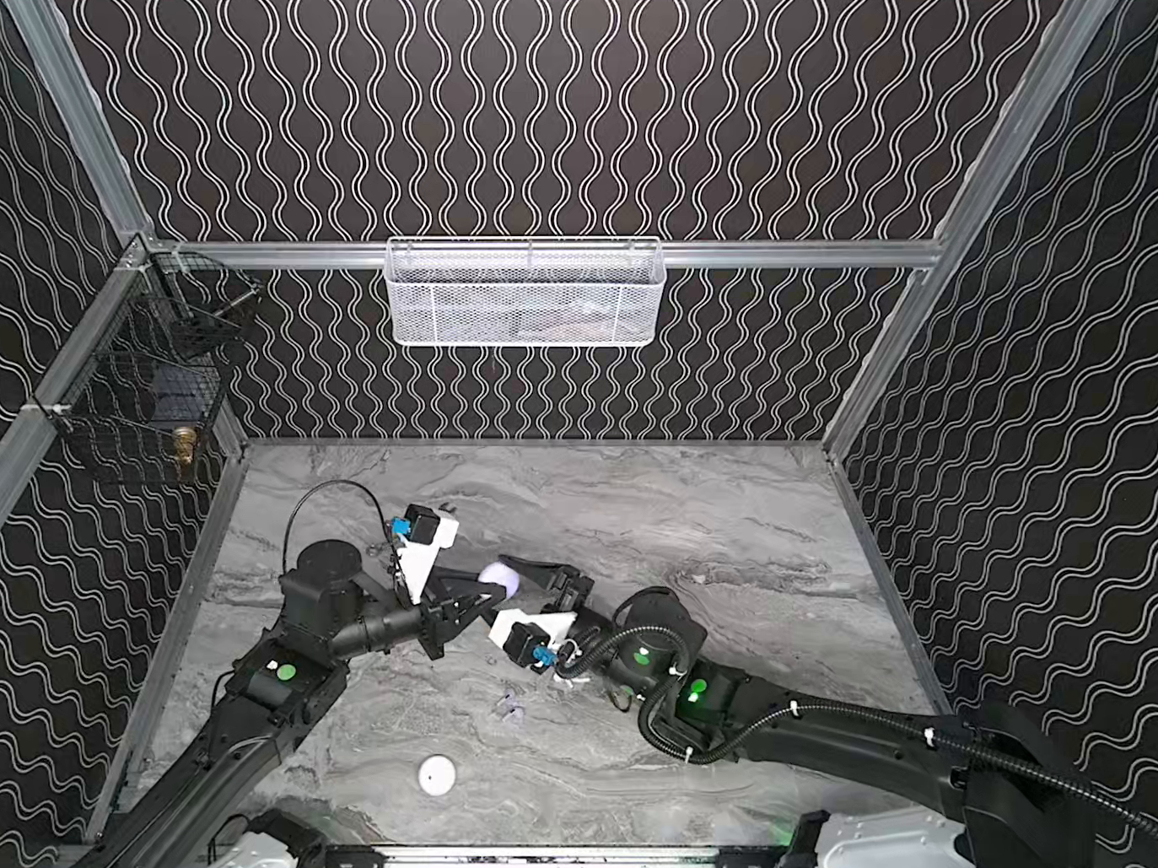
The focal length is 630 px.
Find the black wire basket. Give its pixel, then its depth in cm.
(148, 386), 93.1 cm
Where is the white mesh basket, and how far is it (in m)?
(579, 299), 0.965 m
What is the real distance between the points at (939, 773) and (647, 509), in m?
0.708
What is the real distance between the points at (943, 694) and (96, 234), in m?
1.404
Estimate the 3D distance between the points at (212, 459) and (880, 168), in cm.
118.6
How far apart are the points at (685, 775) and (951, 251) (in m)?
0.848
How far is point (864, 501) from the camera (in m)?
1.193
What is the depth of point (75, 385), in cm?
75.0
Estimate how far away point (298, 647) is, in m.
0.570
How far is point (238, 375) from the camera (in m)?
1.153
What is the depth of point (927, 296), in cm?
98.0
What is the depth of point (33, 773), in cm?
74.2
